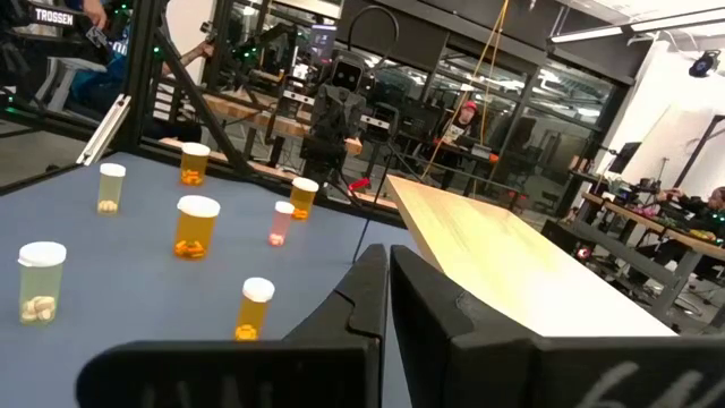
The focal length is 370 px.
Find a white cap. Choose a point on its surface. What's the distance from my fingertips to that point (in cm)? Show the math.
Where the fingertips would meet: pixel (396, 266), depth: about 10.9 cm
White cap: pixel (202, 207), depth: about 45.6 cm
Forward = object depth - fingertip depth = 45.6 - 10.9 = 34.7 cm
Right of the fingertips: about -20.6 cm
Down from the fingertips: about -1.3 cm
Straight-line distance = sqrt(forward^2 + right^2 + down^2) = sqrt(34.7^2 + (-20.6)^2 + (-1.3)^2) = 40.4 cm
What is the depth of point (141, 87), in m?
0.69
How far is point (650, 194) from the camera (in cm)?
269.1
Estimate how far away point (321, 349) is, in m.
0.04
